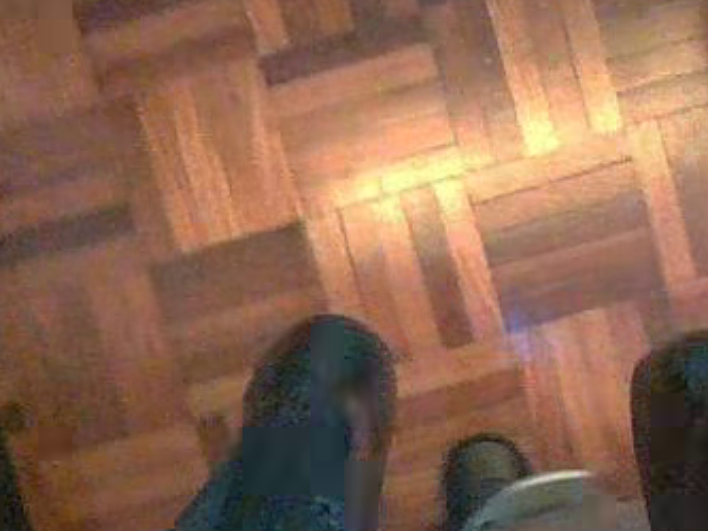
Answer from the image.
<question>Estimate the distance from the camera to the point at (575, 139). Measure in cm. Round it. Use a full sentence.</question>
<answer>The estimated depth of the point at (575, 139) from the camera is 62 cm.</answer>
<question>How far off is the point at (213, 156) from the point at (132, 406)? Measure in cm. Round it. Use a full sentence.</question>
<answer>The straight-line distance between the point at (132, 406) and the point at (213, 156) is 19 cm.</answer>
<question>Estimate depth: the point at (132, 406). Measure in cm. Round it. Use a full sentence.</question>
<answer>The distance from the camera to the point at (132, 406) is 64 cm.</answer>
<question>So how far away from us is the point at (415, 60) in this picture? Measure in cm. Round it. Use a full sentence.</question>
<answer>Along the camera's viewing axis, the point at (415, 60) is 63 cm out.</answer>
